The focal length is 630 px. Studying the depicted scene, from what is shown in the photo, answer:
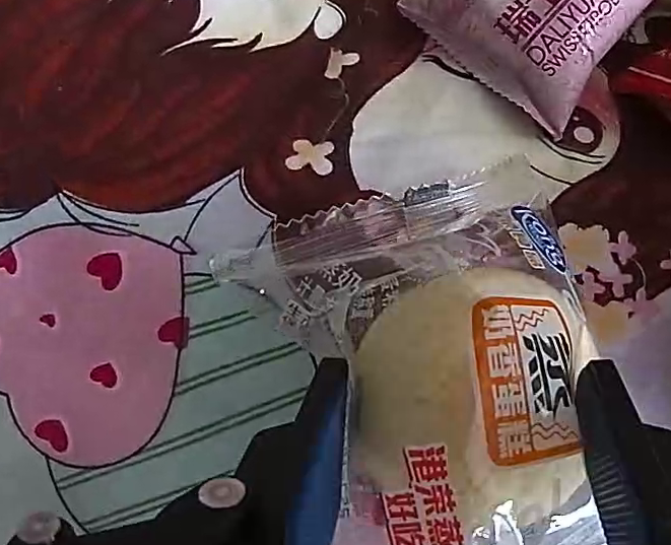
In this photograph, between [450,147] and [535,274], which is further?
[450,147]

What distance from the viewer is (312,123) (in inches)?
6.84

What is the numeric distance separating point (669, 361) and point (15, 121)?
19.8 cm

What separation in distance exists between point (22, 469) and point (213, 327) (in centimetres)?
6.2

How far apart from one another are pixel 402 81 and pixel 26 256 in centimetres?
12.0

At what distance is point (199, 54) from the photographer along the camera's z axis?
17.6cm

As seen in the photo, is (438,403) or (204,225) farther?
(204,225)

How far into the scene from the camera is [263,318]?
0.501 ft

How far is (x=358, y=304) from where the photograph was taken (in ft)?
0.39

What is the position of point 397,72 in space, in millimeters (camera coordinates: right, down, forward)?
(18, -61, 183)

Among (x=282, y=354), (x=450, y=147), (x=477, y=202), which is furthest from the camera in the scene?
(x=450, y=147)

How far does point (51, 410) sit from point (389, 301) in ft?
0.30

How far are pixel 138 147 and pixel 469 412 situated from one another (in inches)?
4.52

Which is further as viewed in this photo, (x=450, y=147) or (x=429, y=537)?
(x=450, y=147)

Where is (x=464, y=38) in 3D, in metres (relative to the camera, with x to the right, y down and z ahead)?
(0.038, -0.071, 0.177)

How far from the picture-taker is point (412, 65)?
0.606 ft

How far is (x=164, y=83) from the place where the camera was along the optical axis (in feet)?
0.56

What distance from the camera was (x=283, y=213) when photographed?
0.16m

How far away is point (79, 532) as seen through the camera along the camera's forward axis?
13.3 centimetres

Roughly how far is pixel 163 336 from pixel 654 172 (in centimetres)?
15.2

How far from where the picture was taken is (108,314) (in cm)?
15.0

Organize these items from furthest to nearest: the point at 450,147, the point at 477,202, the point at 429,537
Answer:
the point at 450,147, the point at 477,202, the point at 429,537

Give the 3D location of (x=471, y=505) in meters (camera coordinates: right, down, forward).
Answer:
(0.021, 0.040, 0.098)
